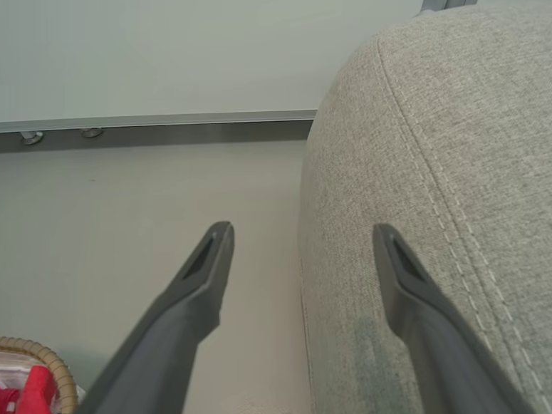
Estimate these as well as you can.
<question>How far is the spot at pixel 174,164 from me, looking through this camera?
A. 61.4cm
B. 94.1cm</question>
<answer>A</answer>
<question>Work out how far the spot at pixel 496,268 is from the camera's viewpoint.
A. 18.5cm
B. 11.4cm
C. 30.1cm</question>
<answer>B</answer>
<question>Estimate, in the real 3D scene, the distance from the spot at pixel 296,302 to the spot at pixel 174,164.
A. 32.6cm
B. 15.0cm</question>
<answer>A</answer>
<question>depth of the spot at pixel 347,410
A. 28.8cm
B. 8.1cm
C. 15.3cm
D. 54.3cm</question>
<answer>C</answer>
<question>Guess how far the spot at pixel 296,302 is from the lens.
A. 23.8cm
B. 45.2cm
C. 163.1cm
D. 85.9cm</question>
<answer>B</answer>
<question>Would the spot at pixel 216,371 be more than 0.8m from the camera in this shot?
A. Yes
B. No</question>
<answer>B</answer>
